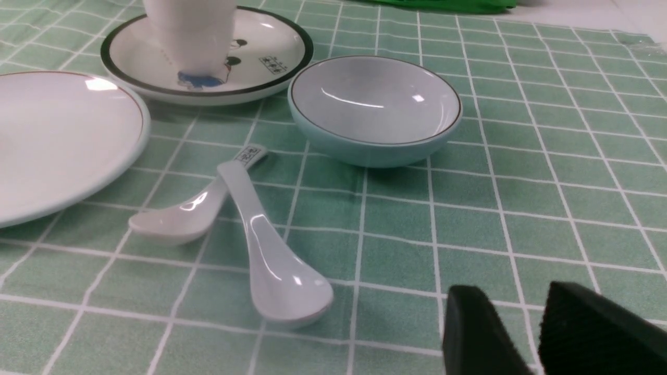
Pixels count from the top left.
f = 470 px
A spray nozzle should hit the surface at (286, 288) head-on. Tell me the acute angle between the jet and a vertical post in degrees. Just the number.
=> 27
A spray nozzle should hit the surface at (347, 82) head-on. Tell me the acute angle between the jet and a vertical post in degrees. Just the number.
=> 88
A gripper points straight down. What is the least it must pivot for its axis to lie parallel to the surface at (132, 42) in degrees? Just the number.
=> 53
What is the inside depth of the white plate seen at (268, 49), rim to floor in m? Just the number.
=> 0.018
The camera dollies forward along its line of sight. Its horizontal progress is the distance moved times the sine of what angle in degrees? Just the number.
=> 49
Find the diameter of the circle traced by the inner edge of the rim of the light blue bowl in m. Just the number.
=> 0.122
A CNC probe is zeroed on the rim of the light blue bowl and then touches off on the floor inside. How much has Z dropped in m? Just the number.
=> 0.044
